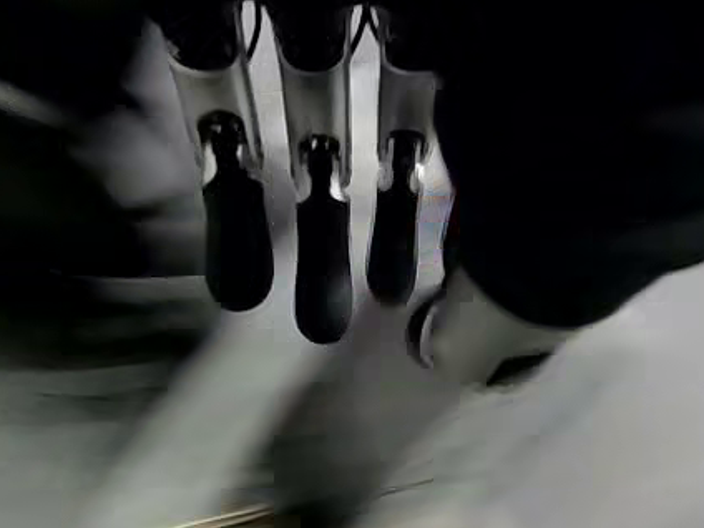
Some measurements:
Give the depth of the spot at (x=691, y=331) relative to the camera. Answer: Roughly 27.4 inches.
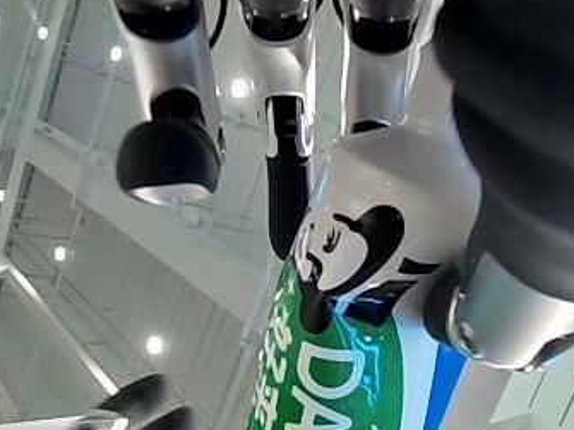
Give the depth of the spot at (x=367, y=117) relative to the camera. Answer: Roughly 6.2 inches.
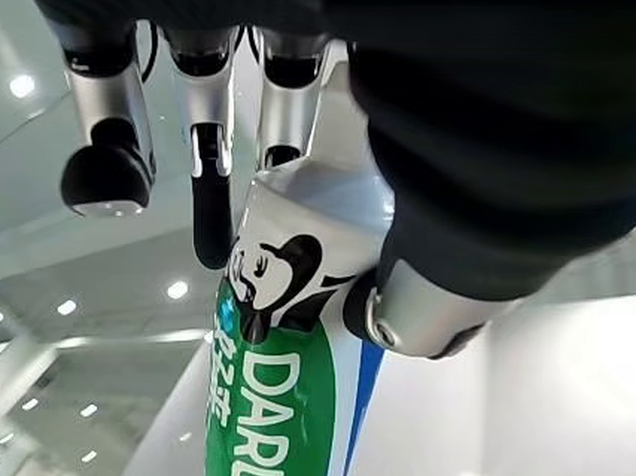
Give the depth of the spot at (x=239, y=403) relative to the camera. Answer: Roughly 4.9 inches.
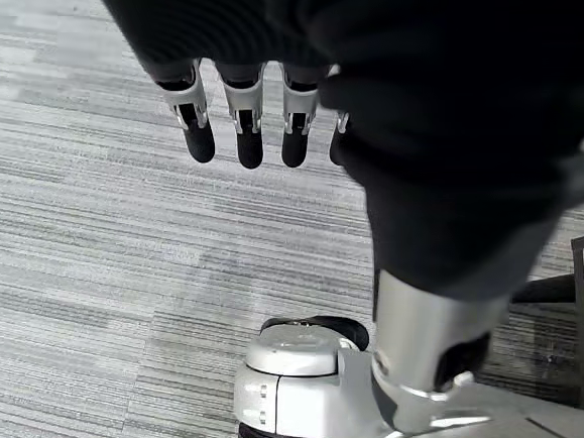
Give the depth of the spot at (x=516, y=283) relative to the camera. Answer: Roughly 2.5 inches.
